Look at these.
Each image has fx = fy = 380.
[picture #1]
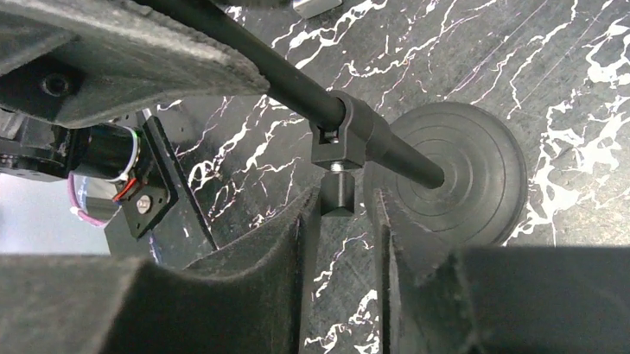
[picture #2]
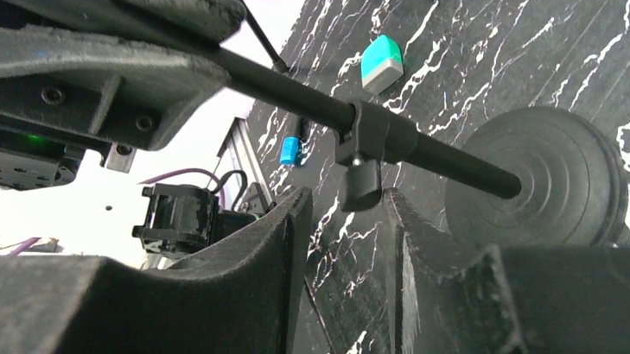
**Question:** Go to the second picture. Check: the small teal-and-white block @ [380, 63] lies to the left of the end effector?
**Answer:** no

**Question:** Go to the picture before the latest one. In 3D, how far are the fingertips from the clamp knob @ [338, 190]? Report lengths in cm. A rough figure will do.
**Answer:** Roughly 2 centimeters.

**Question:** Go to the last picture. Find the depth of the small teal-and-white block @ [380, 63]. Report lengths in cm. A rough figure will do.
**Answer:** Its depth is about 37 centimeters.

